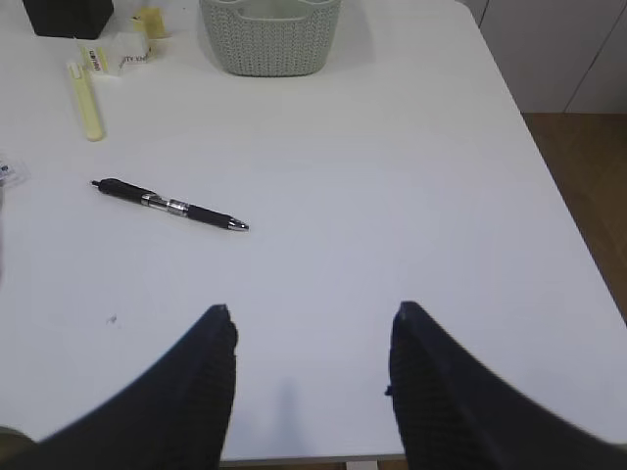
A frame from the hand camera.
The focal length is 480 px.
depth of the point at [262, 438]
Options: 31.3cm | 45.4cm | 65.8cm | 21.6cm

31.3cm

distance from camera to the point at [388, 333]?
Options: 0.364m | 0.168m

0.364m

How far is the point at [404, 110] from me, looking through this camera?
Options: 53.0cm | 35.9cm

53.0cm

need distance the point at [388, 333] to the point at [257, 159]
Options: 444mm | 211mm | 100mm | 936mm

211mm

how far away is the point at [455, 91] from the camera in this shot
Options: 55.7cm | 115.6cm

55.7cm

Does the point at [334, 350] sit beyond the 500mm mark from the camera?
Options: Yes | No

No

